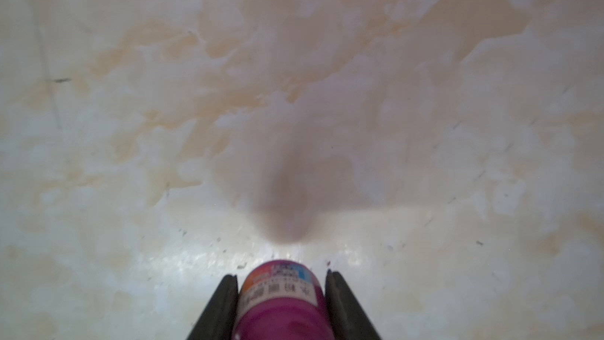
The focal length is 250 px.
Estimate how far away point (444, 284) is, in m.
0.13
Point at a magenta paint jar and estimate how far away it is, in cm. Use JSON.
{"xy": [282, 338], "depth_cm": 6.9}
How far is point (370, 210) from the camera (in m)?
0.12
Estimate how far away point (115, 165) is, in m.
0.12
